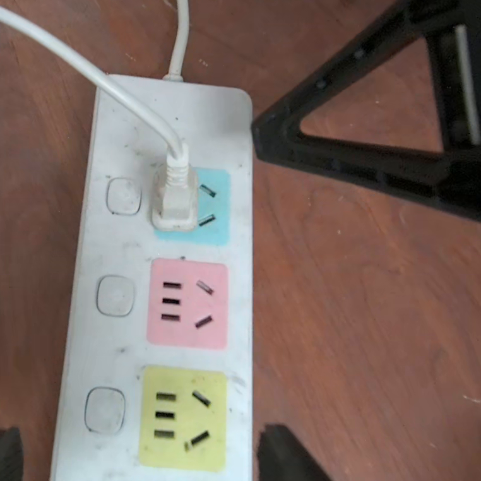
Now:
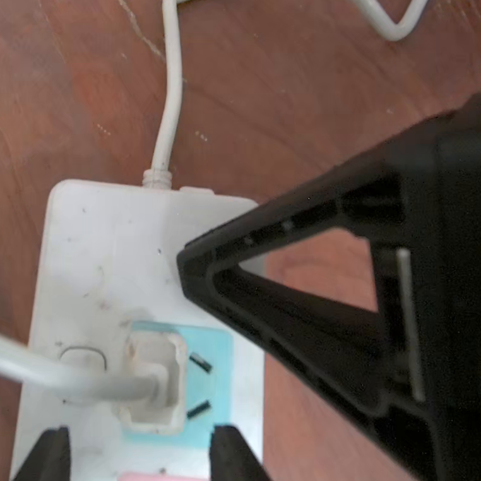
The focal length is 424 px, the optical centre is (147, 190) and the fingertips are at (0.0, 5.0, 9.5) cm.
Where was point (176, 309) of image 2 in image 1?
[190, 155]
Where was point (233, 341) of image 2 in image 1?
[231, 178]
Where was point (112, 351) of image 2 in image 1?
[144, 182]
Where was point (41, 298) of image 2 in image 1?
[94, 148]
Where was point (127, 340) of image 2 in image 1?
[156, 174]
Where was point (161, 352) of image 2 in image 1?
[183, 177]
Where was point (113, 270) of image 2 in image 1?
[145, 130]
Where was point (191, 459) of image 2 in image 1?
[202, 250]
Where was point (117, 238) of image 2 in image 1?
[147, 110]
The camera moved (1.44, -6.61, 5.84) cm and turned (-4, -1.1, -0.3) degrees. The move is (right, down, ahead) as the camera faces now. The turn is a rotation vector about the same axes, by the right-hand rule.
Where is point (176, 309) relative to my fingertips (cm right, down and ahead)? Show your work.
Same point in image 1: (190, 155)
Lens distortion: small
With the camera's turn undone = (190, 155) rotated by (4, 1.1, 0.3) degrees = (199, 125)
Disparity in y = 125 - 309 = -184 px
Pixels from centre = 125 - 190 = -65 px
Depth = (focal length * move down - pixels from centre * move ahead) / disparity = (424 * (-6.61) - (-65) * 5.84) / (-184) = (-2802.64 - (-379.6)) / (-184) = -2423.04 / (-184) = 13.2 cm
Right of the camera ~ 0.9 cm
Down from the camera ~ 3.5 cm
From the fingertips = (right, down, depth) - fingertips = (0.9, 3.5, 13.2) - (0.0, 5.0, 9.5) = (0.9, -1.5, 3.7) cm
Between the fingers? no
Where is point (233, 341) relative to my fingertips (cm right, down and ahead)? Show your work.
Same point in image 1: (231, 178)
Lens distortion: small
With the camera's turn undone = (231, 178) rotated by (4, 1.1, 0.3) degrees = (240, 149)
Disparity in y = 149 - 341 = -192 px
Pixels from centre = 149 - 190 = -41 px
Depth = (focal length * move down - pixels from centre * move ahead) / disparity = (424 * (-6.61) - (-41) * 5.84) / (-192) = (-2802.64 - (-239.44)) / (-192) = -2563.2 / (-192) = 13.3 cm
Right of the camera ~ 2.7 cm
Down from the camera ~ 4.4 cm
From the fingertips = (right, down, depth) - fingertips = (2.7, 4.4, 13.3) - (0.0, 5.0, 9.5) = (2.7, -0.6, 3.8) cm
Between the fingers? no
